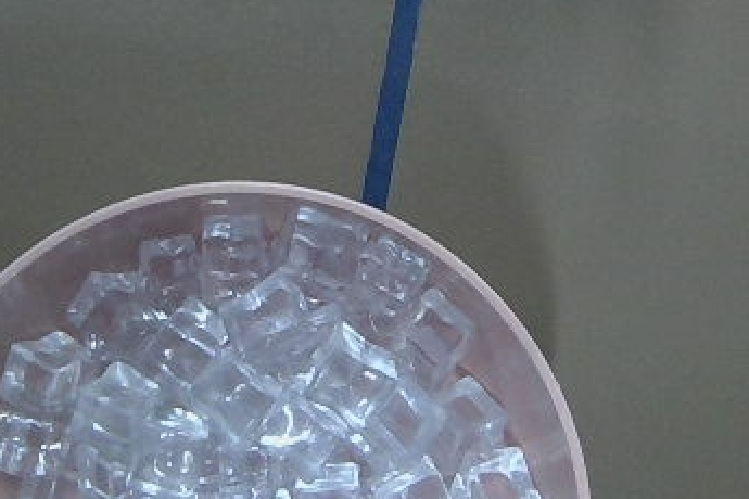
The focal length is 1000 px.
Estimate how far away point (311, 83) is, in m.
0.382
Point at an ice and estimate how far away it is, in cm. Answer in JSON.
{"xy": [42, 372], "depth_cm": 33.0}
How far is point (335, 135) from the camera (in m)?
0.382
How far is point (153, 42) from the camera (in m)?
0.383
